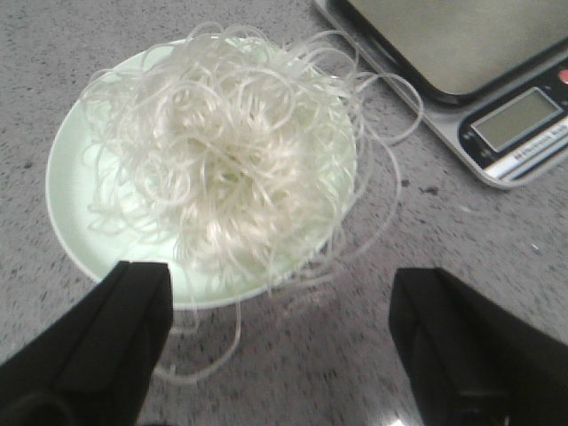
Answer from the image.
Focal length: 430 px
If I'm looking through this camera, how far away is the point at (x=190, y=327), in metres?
0.235m

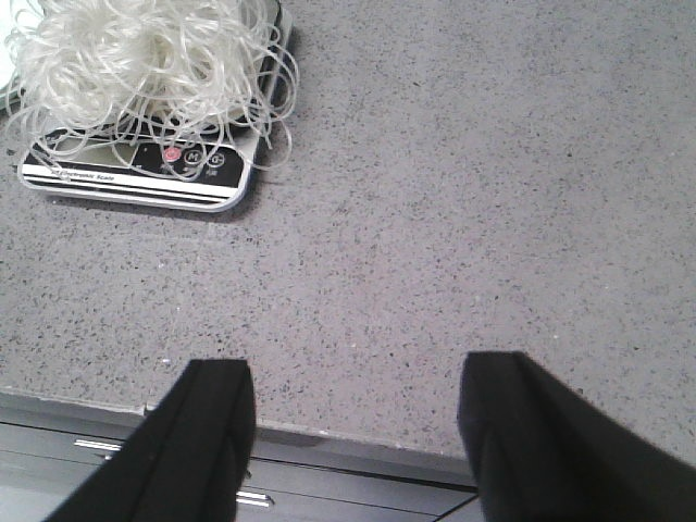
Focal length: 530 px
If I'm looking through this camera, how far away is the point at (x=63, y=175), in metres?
0.344m

